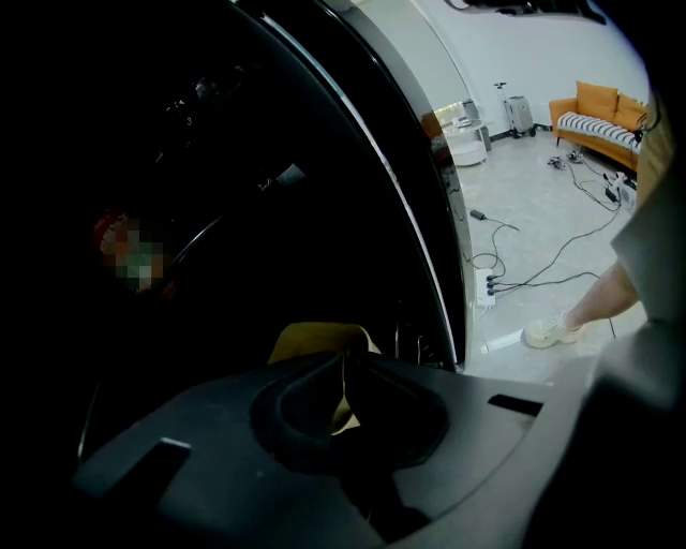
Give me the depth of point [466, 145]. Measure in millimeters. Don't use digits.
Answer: one thousand five hundred twenty-nine millimetres
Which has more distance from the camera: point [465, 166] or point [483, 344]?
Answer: point [465, 166]
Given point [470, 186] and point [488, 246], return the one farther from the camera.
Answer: point [470, 186]
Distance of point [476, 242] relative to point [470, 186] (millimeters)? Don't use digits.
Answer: nine hundred sixty millimetres
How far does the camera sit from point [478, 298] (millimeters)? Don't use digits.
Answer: seven hundred seventy-five millimetres
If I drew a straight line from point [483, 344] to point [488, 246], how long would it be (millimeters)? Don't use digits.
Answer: seven hundred twenty-two millimetres
